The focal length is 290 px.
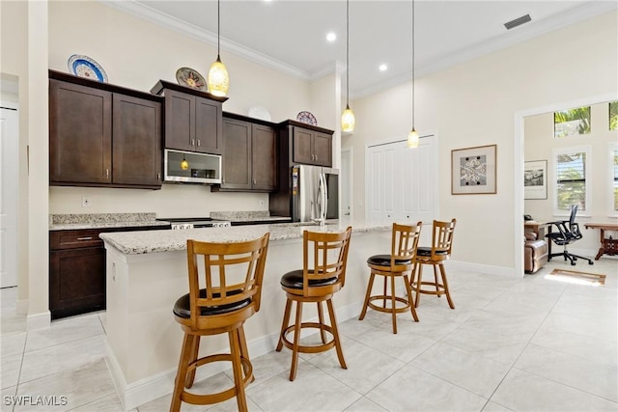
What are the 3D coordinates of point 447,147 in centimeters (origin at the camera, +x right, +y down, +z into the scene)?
(242, -103, 505)

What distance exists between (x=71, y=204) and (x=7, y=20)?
1882mm

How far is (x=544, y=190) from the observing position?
6.89 m

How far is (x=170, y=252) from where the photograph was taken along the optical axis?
5.74 feet

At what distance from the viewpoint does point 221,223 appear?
151 inches

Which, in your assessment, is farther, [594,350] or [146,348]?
[594,350]

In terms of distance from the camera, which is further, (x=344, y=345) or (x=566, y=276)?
(x=566, y=276)

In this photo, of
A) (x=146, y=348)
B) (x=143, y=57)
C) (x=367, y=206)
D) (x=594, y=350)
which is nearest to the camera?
(x=146, y=348)

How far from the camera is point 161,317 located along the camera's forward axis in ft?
5.72

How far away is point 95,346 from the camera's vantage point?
2.31m

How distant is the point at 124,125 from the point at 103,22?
135cm

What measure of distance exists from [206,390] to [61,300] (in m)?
2.13

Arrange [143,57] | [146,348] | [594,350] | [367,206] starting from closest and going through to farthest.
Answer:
[146,348]
[594,350]
[143,57]
[367,206]

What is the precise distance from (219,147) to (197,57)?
1432 mm

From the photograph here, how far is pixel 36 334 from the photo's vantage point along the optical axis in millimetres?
2553

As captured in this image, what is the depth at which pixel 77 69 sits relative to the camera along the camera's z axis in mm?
3268

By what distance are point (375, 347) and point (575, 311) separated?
7.89ft

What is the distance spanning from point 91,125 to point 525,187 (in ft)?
28.5

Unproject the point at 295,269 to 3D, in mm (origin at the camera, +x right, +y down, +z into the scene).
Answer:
(-109, 532, 2418)

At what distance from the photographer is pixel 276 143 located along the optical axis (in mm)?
4941

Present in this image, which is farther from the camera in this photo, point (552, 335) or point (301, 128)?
point (301, 128)

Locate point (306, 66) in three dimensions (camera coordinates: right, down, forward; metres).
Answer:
(-0.04, -2.55, 5.28)

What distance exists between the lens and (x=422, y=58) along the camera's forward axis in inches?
196
